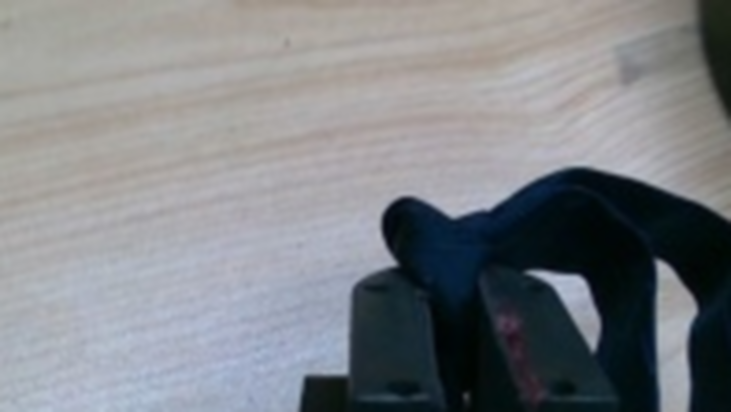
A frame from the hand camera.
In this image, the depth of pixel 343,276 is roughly 14.2 centimetres.
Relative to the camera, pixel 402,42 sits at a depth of 17.0 centimetres.
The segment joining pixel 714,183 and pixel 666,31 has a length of 3.8 centimetres.
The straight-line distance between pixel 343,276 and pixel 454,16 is 6.5 centimetres.
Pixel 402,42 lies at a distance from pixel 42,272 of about 8.4 centimetres.
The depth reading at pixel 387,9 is 17.5 centimetres.
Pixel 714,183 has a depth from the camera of 15.3 centimetres.
